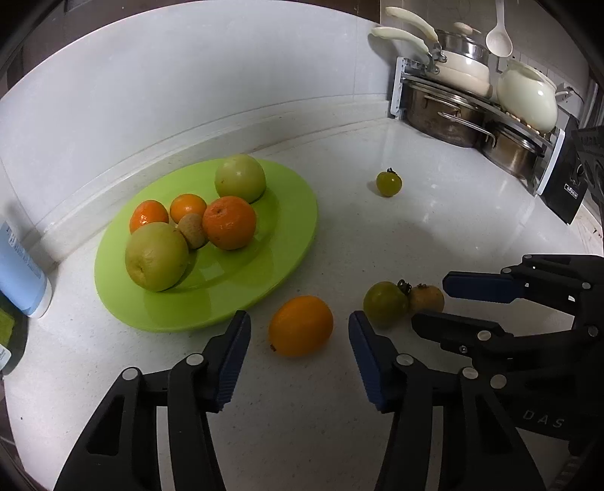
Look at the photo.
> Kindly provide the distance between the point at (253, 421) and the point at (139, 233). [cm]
13.8
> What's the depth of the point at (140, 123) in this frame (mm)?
192
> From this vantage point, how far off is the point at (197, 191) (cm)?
23.5
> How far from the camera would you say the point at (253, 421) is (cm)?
10.4
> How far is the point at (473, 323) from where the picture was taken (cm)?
8.5
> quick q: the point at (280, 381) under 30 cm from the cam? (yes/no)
yes
